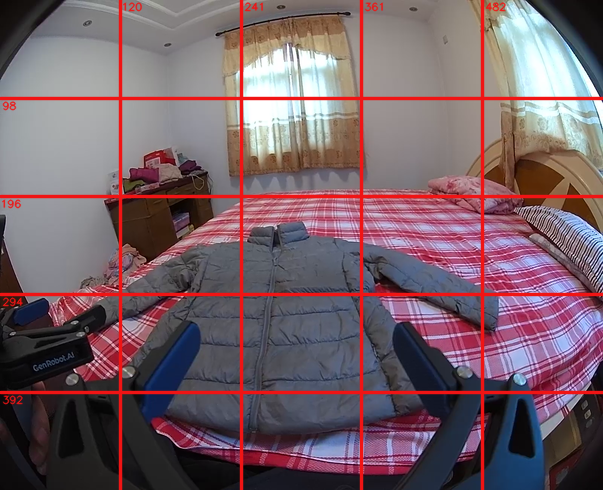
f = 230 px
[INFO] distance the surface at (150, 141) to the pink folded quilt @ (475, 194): 311.8 cm
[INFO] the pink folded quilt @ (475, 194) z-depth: 94.2 cm
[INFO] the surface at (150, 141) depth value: 211.7 cm
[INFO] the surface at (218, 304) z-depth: 45.2 cm
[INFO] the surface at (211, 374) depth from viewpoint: 31.4 cm
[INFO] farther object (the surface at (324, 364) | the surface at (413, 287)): the surface at (413, 287)
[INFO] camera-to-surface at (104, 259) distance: 165.5 cm
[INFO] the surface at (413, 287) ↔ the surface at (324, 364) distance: 26.5 cm
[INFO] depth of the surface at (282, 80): 192.2 cm
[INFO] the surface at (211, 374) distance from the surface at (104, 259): 214.6 cm
